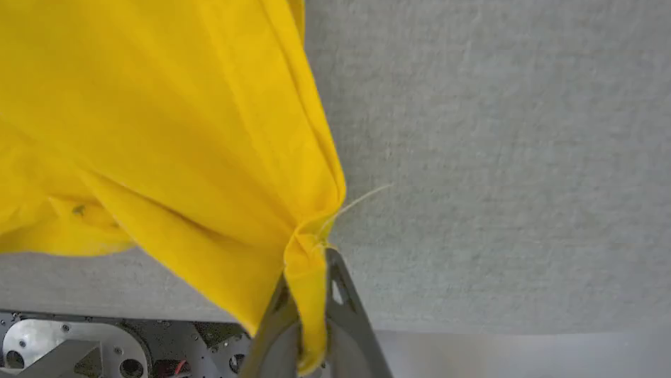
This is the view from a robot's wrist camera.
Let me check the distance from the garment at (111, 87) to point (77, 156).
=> 2.3 cm
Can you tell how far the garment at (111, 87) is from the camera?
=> 9.9 cm
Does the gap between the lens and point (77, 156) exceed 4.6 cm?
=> Yes
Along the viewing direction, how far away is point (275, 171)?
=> 10.3 cm
